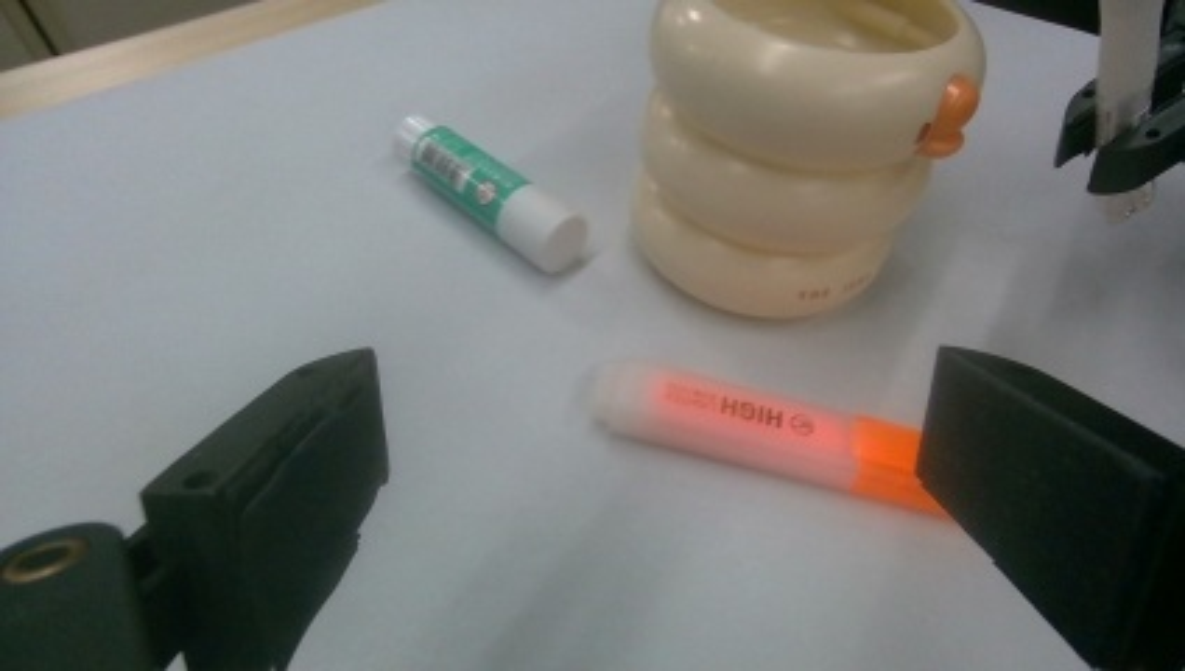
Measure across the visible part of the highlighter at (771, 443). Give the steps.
Real size ≈ 2.3 cm
Edges: (764, 472), (783, 398)
Size in pixels = √((783 − 764)² + (472 − 398)²) = 76 px
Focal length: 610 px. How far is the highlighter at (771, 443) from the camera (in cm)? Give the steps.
Depth = focal length × real size / size in pixels = 610 × 2.3 / 76 = 18.5 cm
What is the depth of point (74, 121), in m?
0.28
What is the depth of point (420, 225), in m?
0.25
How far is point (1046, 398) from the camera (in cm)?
7.3
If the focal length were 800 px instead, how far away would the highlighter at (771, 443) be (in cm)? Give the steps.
Depth = focal length × real size / size in pixels = 800 × 2.3 / 76 = 24.2 cm
